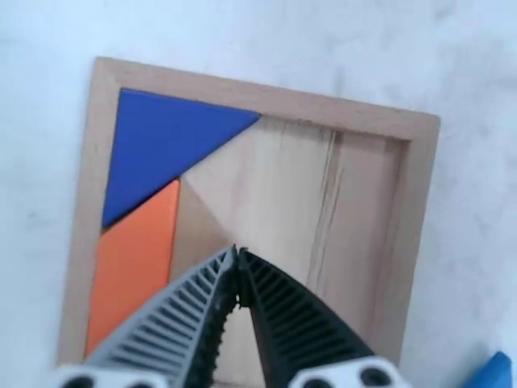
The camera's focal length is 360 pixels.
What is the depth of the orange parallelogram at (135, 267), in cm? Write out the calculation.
True span ~ 2.8 cm
Endpoints: (96, 263), (168, 272)
Apparent span = sqrt((168 - 96)**2 + (272 - 263)**2) = 73 px
Distance from the camera = focal length * true span / apparent span = 360 * 2.8 / 73 = 13.8 cm
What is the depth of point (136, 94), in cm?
14.1
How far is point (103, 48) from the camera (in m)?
0.139
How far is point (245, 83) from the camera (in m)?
0.139
